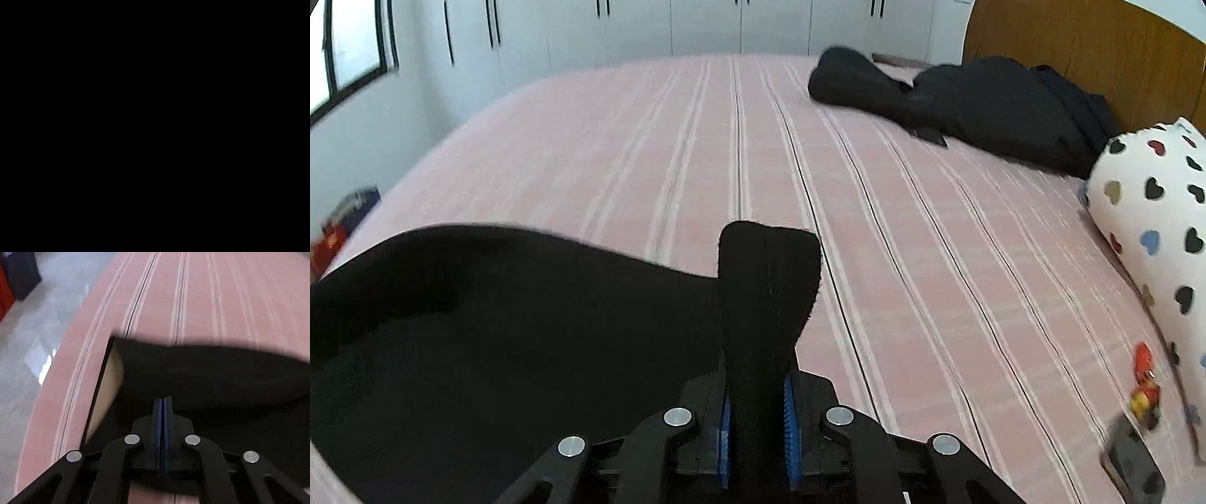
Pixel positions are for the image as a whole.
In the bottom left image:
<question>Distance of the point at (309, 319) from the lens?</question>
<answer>0.42 meters</answer>
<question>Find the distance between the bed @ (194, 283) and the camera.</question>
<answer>0.40 meters</answer>
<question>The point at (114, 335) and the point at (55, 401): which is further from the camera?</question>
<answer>the point at (114, 335)</answer>
